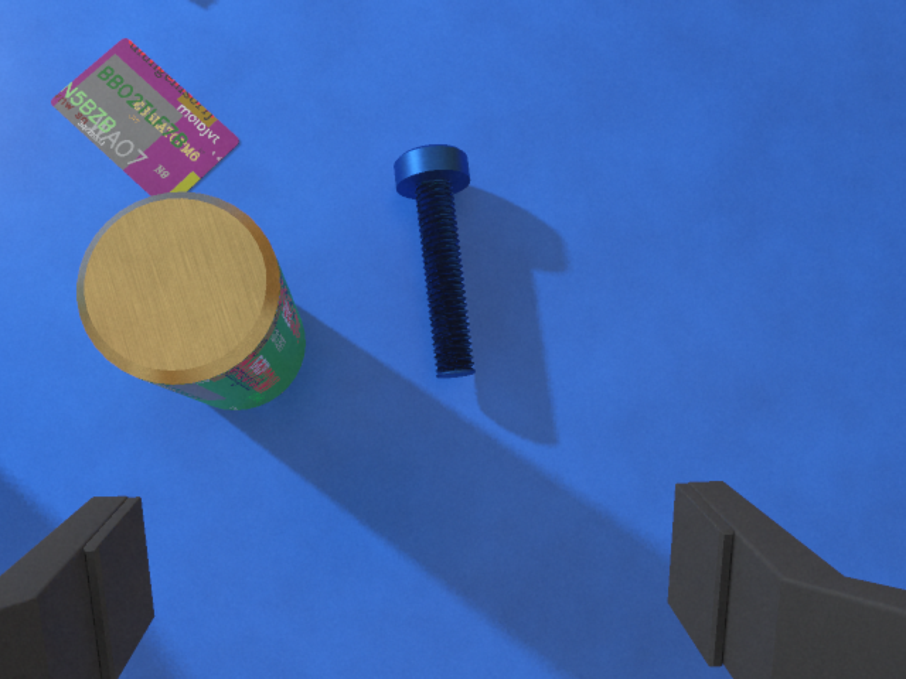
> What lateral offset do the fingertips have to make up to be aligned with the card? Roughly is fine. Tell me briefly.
Just about 14 cm to the left.
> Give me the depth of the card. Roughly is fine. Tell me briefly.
About 36 cm.
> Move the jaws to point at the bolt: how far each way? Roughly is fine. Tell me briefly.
Approximately 2 cm to the right and 3 cm up.
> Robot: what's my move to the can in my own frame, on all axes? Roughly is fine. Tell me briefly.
Head 7 cm to the left, 3 cm up and 11 cm forward.
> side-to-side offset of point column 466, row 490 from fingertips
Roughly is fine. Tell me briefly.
Around 3 cm to the right.
